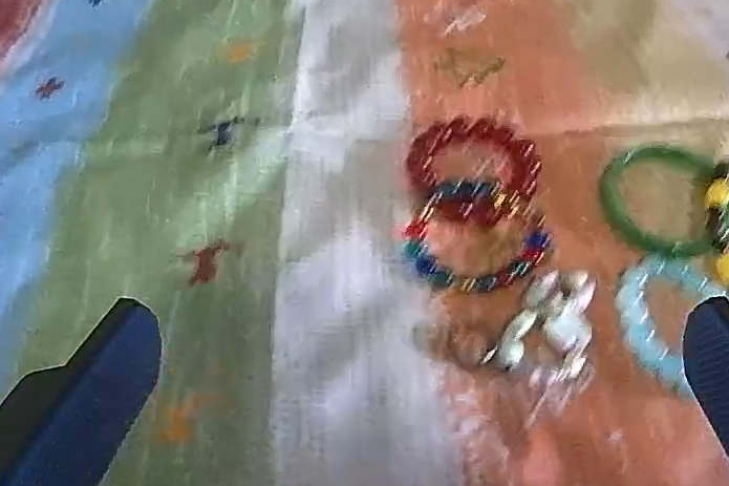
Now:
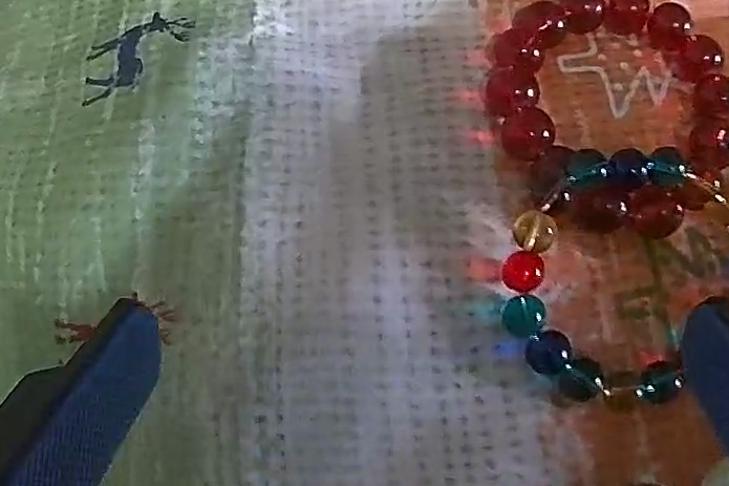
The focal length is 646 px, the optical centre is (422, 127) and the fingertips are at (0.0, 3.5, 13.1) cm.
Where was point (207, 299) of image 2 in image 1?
[263, 239]
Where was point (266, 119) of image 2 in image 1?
[296, 167]
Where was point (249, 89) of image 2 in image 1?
[287, 154]
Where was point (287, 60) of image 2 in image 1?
[308, 143]
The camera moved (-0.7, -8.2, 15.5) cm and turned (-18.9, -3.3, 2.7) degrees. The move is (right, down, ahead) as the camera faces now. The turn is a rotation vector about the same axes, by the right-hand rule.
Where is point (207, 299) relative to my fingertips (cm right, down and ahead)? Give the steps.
Match in image 1: (263, 239)
Lens distortion: significant, but it mostly cancels in the depth
With the camera's turn undone = (263, 239) rotated by (18.9, 3.3, -2.7) degrees = (303, 30)
Parallax in y = 30 - 299 = -269 px
Pixels from centre = 30 - 127 = -97 px
Depth = (focal length · move down - pixels from centre · move ahead) / parallax = (646 · (-8.2) - (-97) · 15.5) / (-269) = (-5297.2 - (-1503.5)) / (-269) = -3793.7 / (-269) = 14.1 cm
Right of the camera ≈ -5.0 cm
Down from the camera ≈ 4.0 cm
Offset = (right, down, depth) - fingertips = (-5.0, 4.0, 14.1) - (0.0, 3.5, 13.1) = (-5.0, 0.5, 1.0) cm
Would the fingertips close on that exact spot? maybe
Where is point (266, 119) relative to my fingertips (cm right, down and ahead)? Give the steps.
Match in image 1: (296, 167)
Lens distortion: small
With the camera's turn undone = (296, 167) rotated by (18.9, 3.3, -2.7) degrees = (328, -44)
Parallax in y = -44 - 119 = -163 px
Pixels from centre = -44 - 127 = -171 px
Depth = (focal length · move down - pixels from centre · move ahead) / parallax = (646 · (-8.2) - (-171) · 15.5) / (-163) = (-5297.2 - (-2650.5)) / (-163) = -2646.7 / (-163) = 16.2 cm
Right of the camera = (x - centre x) · depth / focal length = (266 - 422) · 16.2 / 646 = -3.9 cm
Down from the camera = (y - centre y) · depth / focal length = (119 - 127) · 16.2 / 646 = -0.2 cm
Offset = (right, down, depth) - fingertips = (-3.9, -0.2, 16.2) - (0.0, 3.5, 13.1) = (-3.9, -3.7, 3.1) cm
Would the fingertips close on that exact spot? no
